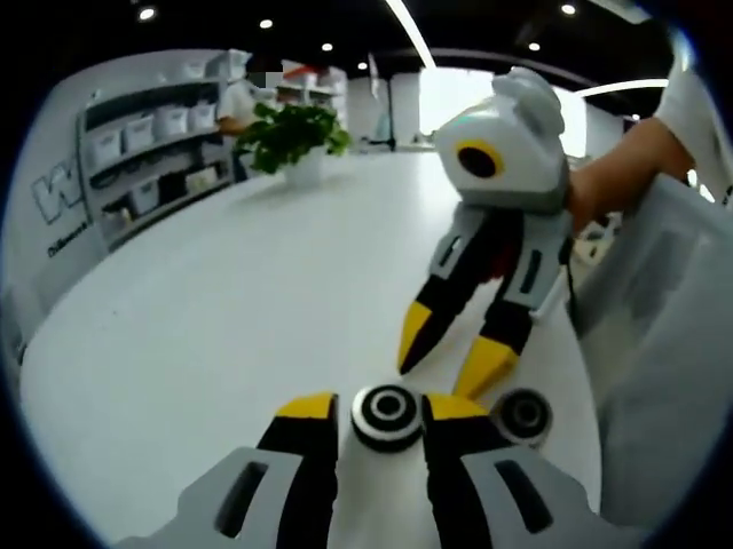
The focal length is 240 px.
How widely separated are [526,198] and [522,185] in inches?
0.42

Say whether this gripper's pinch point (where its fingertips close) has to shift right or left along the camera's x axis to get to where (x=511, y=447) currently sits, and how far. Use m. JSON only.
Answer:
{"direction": "right", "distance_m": 0.040}

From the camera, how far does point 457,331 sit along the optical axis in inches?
7.63

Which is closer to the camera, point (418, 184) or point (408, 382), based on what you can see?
point (408, 382)

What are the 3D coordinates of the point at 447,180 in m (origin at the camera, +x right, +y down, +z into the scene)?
(0.232, -0.318, 0.701)

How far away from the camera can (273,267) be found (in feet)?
0.974

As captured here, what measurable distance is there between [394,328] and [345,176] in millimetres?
730

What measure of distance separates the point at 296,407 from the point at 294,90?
3656 mm

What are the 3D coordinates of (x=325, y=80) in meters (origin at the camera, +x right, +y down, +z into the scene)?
(-0.795, -3.308, 2.963)

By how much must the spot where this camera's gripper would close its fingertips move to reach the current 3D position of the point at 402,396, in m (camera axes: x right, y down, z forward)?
(0.013, 0.008, 0.012)

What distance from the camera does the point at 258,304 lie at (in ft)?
0.769

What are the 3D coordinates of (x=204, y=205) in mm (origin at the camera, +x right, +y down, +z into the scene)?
(-646, -287, 733)

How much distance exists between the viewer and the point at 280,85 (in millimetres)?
2063

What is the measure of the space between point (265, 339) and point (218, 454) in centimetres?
11.0

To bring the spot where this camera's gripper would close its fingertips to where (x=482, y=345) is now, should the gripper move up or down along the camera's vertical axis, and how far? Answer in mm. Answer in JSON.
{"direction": "up", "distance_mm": 24}

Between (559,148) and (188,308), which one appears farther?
(188,308)

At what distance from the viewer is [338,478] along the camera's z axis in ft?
0.334

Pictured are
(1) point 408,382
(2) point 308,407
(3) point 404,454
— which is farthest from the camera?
(1) point 408,382

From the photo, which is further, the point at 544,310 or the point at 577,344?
the point at 577,344

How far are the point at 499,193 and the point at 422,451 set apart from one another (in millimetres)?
158

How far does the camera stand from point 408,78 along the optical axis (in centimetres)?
369.3

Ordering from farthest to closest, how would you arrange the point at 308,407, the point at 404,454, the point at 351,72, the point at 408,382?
the point at 351,72 > the point at 408,382 > the point at 404,454 > the point at 308,407

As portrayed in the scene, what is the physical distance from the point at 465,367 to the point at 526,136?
0.410 ft

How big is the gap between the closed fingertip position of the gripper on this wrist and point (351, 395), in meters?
0.044

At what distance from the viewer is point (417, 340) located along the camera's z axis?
15.2 cm

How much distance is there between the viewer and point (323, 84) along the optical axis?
2989 mm

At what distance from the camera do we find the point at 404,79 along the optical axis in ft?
12.225
